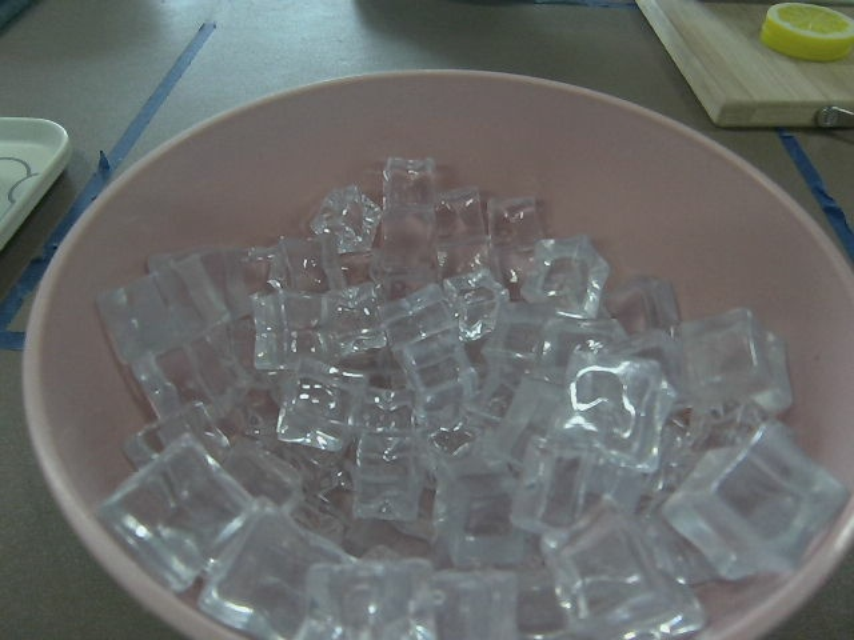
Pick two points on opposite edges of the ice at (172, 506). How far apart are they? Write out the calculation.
Actual size ~ 2.5 cm
Endpoints: (138, 472), (218, 552)
Size in the image = sqrt((218 - 138)**2 + (552 - 472)**2) = 113 px
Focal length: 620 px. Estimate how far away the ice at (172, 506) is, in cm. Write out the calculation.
Distance = focal length * actual size / size in the image = 620 * 2.5 / 113 = 13.7 cm
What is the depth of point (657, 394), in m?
0.163
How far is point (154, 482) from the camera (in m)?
0.131
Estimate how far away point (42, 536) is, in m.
0.206
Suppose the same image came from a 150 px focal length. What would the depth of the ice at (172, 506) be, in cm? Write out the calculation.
Distance = focal length * actual size / size in the image = 150 * 2.5 / 113 = 3.3 cm
